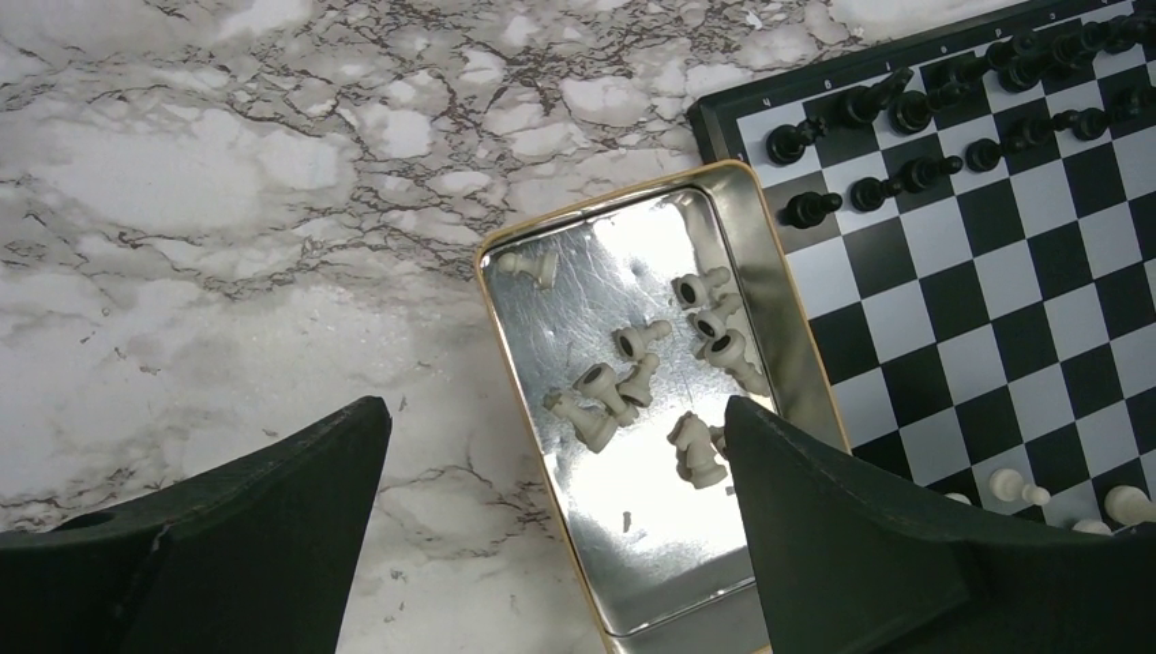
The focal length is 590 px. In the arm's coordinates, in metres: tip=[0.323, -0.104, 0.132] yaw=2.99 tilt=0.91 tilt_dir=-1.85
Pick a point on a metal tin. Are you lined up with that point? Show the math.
Metal tin: pixel (656, 538)
Where the gripper would land if lowered straight down: (521, 383)
Offset right in the image ≈ 0.063 m
Offset up in the image ≈ -0.072 m
Image right, in the arm's axes = (cos(yaw), sin(yaw)) = (cos(2.99), sin(2.99)) = (-0.989, 0.151)
Image up, in the arm's axes = (-sin(yaw), cos(yaw)) = (-0.151, -0.989)
Move = offset right × image right + offset up × image up = 0.063 × (-0.989, 0.151) + (-0.072) × (-0.151, -0.989) = (-0.051, 0.081) m
New position = tip + move = (0.323, -0.104) + (-0.051, 0.081) = (0.272, -0.023) m
Distance to move = √((-0.051)² + 0.081²) = 0.096 m
Lined up (within 0.02 m)? 0.096 ≥ 0.02, so no
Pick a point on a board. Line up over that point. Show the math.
Board: pixel (976, 286)
Where the gripper would land if lowered straight down: (521, 383)
Offset right in the image ≈ 0.217 m
Offset up in the image ≈ 0.045 m
Image right, in the arm's axes = (cos(yaw), sin(yaw)) = (cos(2.99), sin(2.99)) = (-0.989, 0.151)
Image up, in the arm's axes = (-sin(yaw), cos(yaw)) = (-0.151, -0.989)
Move = offset right × image right + offset up × image up = 0.217 × (-0.989, 0.151) + 0.045 × (-0.151, -0.989) = (-0.221, -0.012) m
New position = tip + move = (0.323, -0.104) + (-0.221, -0.012) = (0.102, -0.116) m
Distance to move = √((-0.221)² + (-0.012)²) = 0.221 m
Lined up to begin with (within 0.02 m)? 0.221 ≥ 0.02, so no
